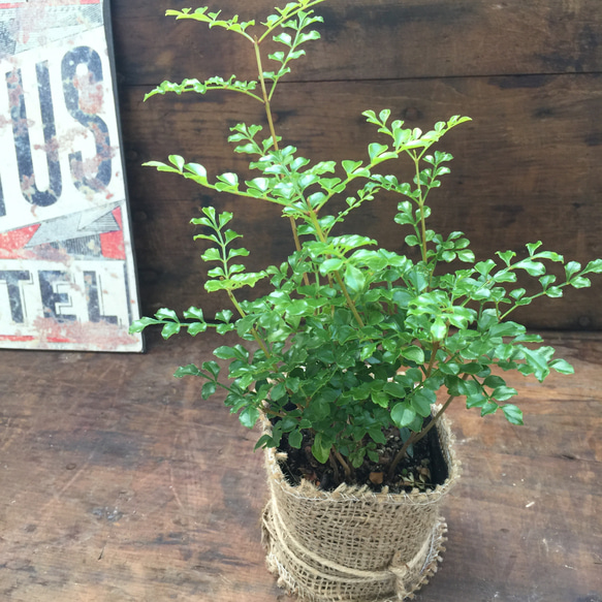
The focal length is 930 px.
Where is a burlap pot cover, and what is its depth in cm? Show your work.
Position in the image: (355, 536)
Opposite edges: (264, 544), (444, 526)
Span in the image = sqrt((444 - 264)**2 + (544 - 526)**2) = 181 px
Physical span ~ 11.7 cm
Distance = focal length * physical span / span in the image = 930 * 11.7 / 181 = 60.1 cm
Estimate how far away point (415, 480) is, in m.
0.614
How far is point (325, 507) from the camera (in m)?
0.576
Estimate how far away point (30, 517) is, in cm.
69.1
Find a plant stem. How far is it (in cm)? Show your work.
Position in the image: (274, 132)
Opposite edges: (255, 37), (307, 285)
Span in the image = sqrt((307 - 255)**2 + (285 - 37)**2) = 253 px
Physical span ~ 15.9 cm
Distance = focal length * physical span / span in the image = 930 * 15.9 / 253 = 58.4 cm
